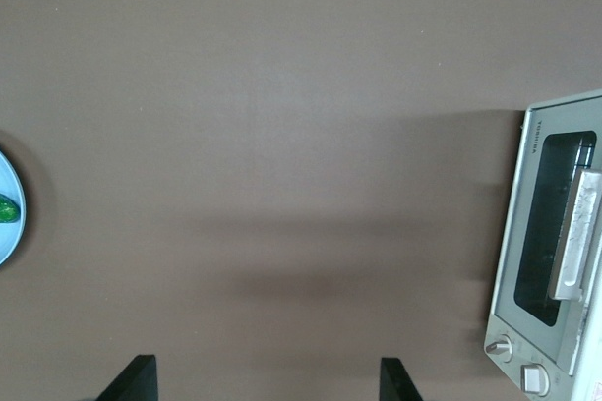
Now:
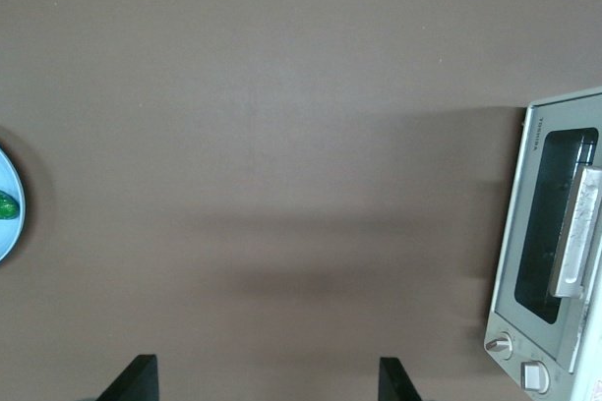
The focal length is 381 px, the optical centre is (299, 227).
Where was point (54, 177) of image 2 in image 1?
[55, 180]
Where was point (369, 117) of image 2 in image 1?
[368, 120]
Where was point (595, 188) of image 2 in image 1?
[593, 191]
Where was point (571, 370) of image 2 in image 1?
[570, 372]
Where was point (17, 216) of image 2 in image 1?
[17, 220]
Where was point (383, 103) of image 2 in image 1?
[382, 106]
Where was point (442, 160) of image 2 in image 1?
[441, 163]
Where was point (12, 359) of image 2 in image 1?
[12, 362]
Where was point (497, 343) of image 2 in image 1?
[497, 346]
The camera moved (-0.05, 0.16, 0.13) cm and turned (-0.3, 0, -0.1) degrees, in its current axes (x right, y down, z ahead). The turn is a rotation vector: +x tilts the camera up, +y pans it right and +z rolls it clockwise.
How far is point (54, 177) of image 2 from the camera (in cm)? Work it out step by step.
Same point in image 1: (55, 180)
Lens distortion: small
With the camera's turn undone = (55, 180) rotated by (0.3, 0, 0.1) degrees = (55, 178)
Shift in x = 55 − 54 = 1 px, too small to triangulate
Estimated depth ≈ 53.6 cm
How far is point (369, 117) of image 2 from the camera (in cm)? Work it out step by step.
Same point in image 1: (368, 120)
Lens distortion: small
With the camera's turn undone = (368, 120) rotated by (0.3, 0, 0.1) degrees = (368, 118)
Shift in x = 368 − 369 = -1 px, too small to triangulate
Estimated depth ≈ 53.0 cm
